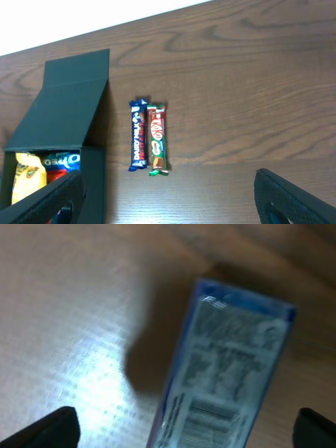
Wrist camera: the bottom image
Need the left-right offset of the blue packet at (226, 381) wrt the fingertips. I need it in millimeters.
17 millimeters to the right.
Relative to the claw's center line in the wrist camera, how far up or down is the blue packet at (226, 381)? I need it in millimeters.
10 millimeters up.
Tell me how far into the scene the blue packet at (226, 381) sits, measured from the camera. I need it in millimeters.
About 100 millimeters.
